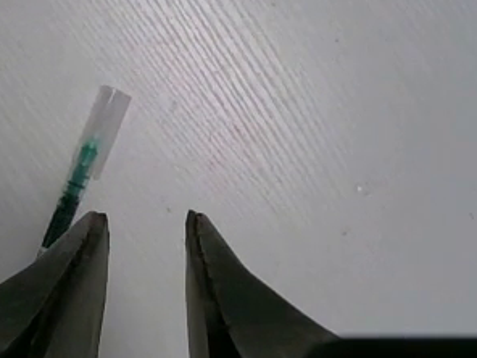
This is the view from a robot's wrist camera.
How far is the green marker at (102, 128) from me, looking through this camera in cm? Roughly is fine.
31 centimeters.
